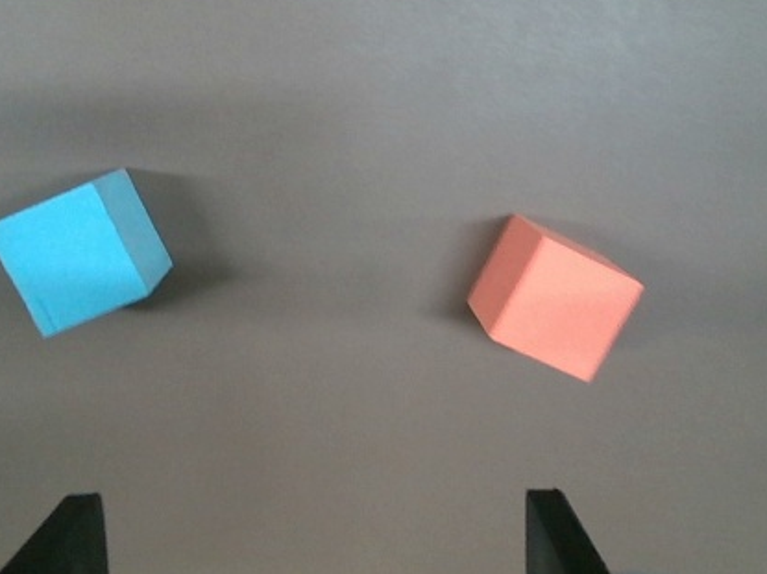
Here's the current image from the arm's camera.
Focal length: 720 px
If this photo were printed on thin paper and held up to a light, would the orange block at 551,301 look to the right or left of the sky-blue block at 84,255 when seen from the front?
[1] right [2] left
1

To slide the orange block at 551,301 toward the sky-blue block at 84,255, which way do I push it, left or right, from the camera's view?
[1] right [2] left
2

